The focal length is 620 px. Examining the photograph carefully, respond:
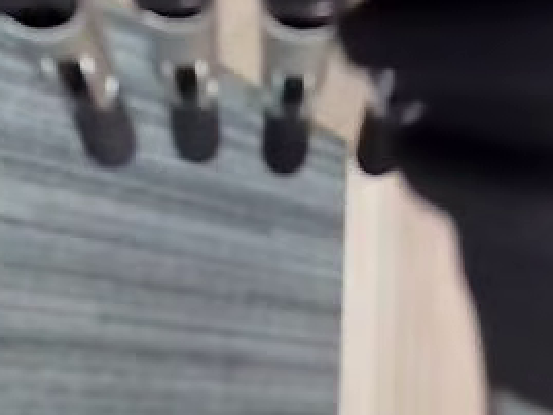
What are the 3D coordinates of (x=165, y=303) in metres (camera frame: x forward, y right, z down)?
(0.498, -0.090, 0.077)

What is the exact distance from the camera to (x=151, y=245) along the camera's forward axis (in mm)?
503

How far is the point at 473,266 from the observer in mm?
57

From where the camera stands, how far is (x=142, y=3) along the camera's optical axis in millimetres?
111

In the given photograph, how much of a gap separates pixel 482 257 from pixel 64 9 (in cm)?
8.7

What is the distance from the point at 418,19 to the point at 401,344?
1.706 feet

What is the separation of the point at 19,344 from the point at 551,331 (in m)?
0.442

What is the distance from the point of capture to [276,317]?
0.549 meters

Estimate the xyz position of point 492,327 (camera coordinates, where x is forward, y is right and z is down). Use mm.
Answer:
(57, 20, 11)

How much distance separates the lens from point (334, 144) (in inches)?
24.29

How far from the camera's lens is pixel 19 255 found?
1.474 feet

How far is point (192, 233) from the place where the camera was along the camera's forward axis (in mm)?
526

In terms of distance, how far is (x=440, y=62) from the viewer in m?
0.050

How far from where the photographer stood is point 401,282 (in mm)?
560

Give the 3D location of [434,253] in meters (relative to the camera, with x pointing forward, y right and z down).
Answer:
(0.585, 0.150, 0.044)

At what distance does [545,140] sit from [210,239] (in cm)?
49.2

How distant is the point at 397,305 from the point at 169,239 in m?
0.210

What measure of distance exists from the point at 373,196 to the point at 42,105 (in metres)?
0.296
